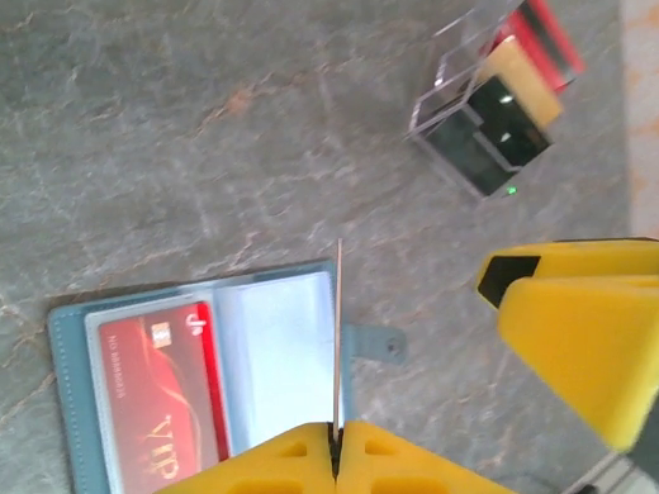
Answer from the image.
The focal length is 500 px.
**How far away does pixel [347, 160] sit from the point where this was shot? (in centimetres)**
roughly 31.8 cm

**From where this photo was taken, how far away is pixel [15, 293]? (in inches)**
roughly 7.8 in

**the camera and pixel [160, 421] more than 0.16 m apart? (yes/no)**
yes

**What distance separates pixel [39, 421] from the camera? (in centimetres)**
roughly 20.2 cm

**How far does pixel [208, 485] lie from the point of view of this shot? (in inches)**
roughly 2.6 in

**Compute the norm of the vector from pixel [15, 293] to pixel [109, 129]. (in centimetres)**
roughly 8.1 cm

